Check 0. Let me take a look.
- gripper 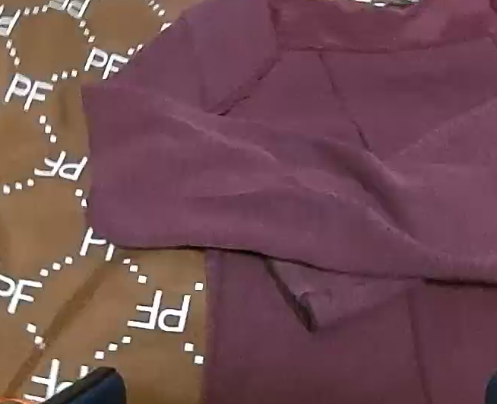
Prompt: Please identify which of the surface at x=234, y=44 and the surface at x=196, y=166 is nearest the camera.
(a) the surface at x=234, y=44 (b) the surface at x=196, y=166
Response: (b) the surface at x=196, y=166

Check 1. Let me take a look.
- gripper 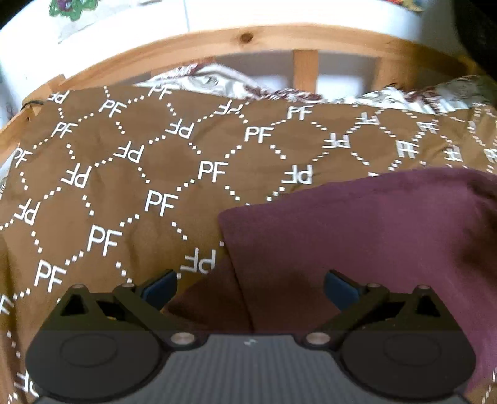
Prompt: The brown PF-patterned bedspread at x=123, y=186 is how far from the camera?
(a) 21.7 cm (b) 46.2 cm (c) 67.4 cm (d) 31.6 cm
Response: (a) 21.7 cm

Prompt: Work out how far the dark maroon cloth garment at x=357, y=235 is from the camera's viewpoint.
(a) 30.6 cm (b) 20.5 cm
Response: (b) 20.5 cm

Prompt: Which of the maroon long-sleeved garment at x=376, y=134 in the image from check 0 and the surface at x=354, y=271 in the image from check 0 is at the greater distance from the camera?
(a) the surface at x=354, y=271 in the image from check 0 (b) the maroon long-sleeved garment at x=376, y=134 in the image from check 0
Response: (b) the maroon long-sleeved garment at x=376, y=134 in the image from check 0

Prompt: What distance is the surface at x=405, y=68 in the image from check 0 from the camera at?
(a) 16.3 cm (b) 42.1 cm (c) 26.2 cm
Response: (b) 42.1 cm

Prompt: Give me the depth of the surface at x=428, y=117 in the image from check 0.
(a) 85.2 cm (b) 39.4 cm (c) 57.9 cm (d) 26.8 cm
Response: (b) 39.4 cm

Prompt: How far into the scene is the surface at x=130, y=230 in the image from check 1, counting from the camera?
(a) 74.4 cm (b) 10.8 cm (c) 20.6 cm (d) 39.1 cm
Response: (c) 20.6 cm

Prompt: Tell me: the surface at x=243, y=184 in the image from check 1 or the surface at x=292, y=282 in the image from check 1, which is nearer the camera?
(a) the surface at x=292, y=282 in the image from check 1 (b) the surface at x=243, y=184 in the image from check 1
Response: (a) the surface at x=292, y=282 in the image from check 1

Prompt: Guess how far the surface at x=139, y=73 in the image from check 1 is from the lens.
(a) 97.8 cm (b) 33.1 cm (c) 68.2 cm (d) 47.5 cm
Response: (b) 33.1 cm

